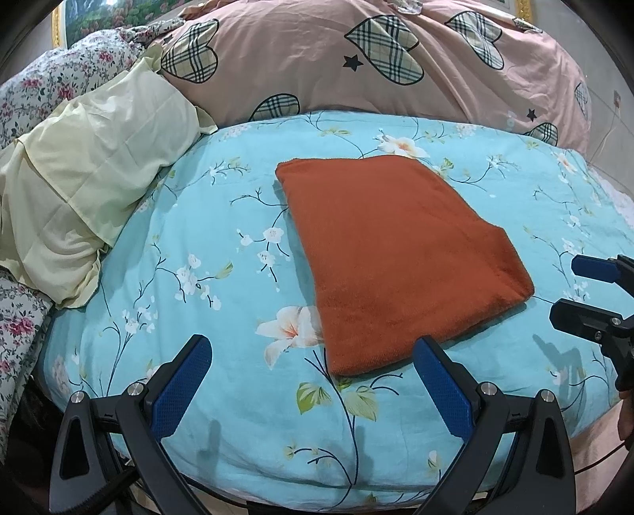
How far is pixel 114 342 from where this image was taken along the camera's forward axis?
0.22 metres

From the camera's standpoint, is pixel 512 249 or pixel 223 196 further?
pixel 223 196

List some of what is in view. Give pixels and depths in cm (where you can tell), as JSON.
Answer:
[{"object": "rust-orange cloth", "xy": [396, 254], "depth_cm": 23.1}, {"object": "pink comforter", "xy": [356, 67], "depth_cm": 42.1}, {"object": "pale yellow pillow", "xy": [91, 186]}, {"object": "floral quilt", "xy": [48, 91]}, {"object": "turquoise flowered bedspread", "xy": [178, 222], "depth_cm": 34.8}]

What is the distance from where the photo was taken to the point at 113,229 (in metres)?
0.33

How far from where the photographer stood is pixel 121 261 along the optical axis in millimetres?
303

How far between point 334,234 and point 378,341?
4.53 inches

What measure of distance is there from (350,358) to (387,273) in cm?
8.5

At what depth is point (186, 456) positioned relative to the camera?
0.15m

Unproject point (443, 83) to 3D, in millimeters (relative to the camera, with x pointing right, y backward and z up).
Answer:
(325, -413, 455)

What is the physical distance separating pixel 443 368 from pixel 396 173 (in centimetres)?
30.7

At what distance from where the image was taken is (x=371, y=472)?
0.448ft

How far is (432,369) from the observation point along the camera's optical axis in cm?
9.0

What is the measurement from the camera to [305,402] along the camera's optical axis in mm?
176

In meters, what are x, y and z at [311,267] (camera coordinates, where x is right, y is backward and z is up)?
(0.000, -0.228, -0.001)

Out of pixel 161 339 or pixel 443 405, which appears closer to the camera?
pixel 443 405

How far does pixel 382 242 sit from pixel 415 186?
0.13 metres

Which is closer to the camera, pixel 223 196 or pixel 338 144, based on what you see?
pixel 223 196

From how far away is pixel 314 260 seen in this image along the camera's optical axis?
0.23 meters
